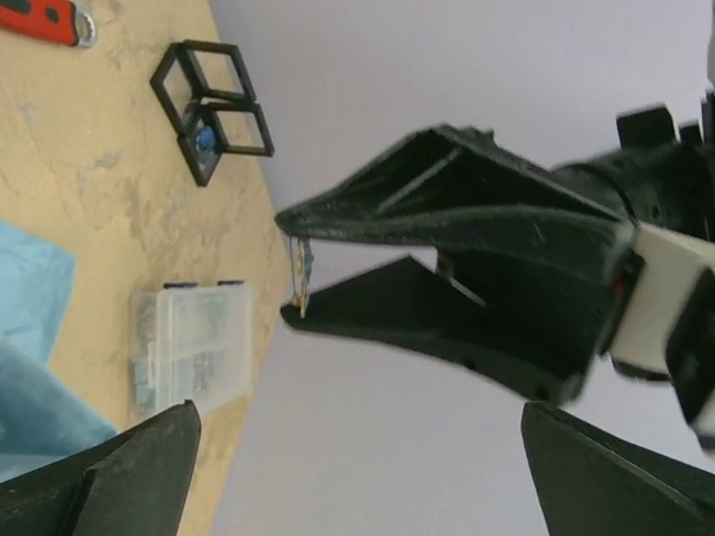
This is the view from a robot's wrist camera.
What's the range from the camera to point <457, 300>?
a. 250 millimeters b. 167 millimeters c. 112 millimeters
a

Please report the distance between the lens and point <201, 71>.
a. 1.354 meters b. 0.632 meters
b

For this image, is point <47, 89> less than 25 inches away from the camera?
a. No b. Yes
b

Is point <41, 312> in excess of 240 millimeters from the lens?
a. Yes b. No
a

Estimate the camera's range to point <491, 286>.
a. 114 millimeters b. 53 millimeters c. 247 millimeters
c

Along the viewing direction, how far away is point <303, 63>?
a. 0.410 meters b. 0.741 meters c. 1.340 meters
b

